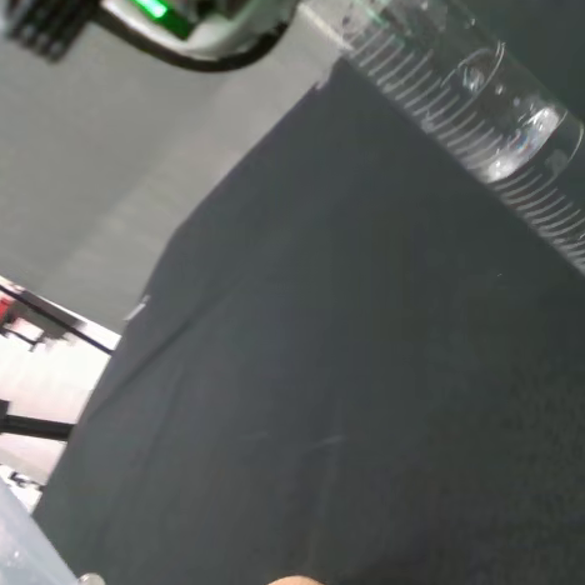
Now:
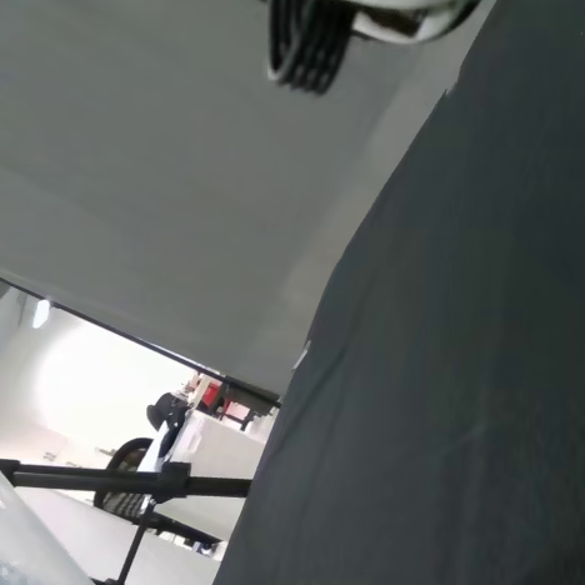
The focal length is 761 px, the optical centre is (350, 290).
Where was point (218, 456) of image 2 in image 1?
[9, 380]
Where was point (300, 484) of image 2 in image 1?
[138, 441]
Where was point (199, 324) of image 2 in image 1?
[6, 240]
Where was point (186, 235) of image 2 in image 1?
[7, 145]
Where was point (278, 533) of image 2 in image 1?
[111, 484]
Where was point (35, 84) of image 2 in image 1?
out of view
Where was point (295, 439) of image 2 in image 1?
[131, 395]
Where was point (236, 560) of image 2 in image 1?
[57, 502]
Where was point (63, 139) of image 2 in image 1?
out of view
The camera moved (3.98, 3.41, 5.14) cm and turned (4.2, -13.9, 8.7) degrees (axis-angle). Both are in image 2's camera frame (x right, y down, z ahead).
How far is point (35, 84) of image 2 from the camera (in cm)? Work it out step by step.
Same point in image 1: out of view, so can't triangulate
Depth ~ 193.1 cm
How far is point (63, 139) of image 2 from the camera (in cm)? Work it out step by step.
Same point in image 1: out of view, so can't triangulate
Depth ~ 204.7 cm
